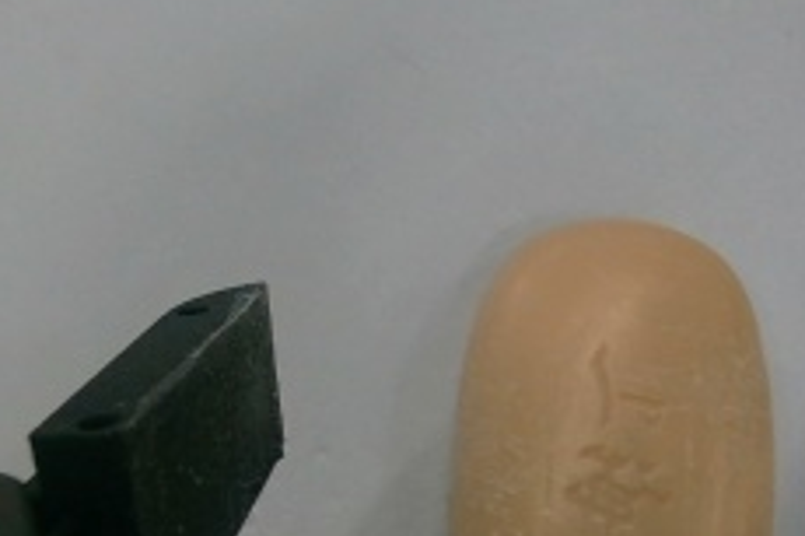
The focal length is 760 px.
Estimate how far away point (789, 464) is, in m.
0.156
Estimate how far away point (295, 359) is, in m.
0.162
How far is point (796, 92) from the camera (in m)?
0.181
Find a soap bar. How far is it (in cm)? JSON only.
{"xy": [614, 464], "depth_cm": 13.1}
